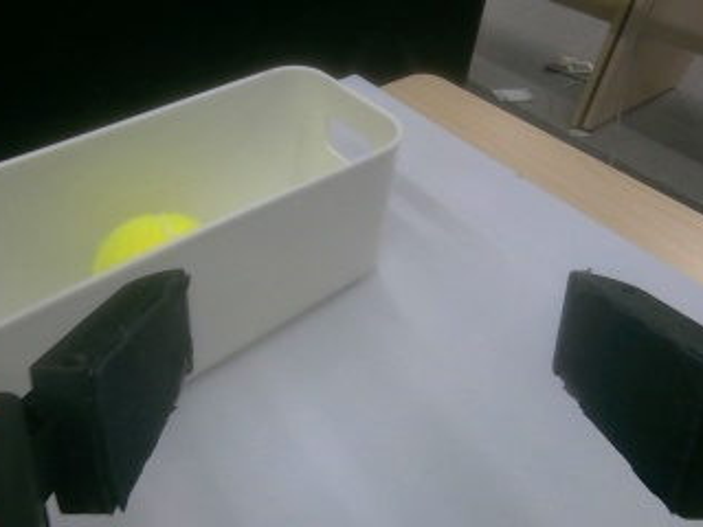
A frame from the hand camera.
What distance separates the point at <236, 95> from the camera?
25.8 centimetres

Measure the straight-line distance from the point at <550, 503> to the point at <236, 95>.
25.1 centimetres

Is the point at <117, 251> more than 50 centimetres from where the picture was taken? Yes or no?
No

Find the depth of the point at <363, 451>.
22.1 centimetres

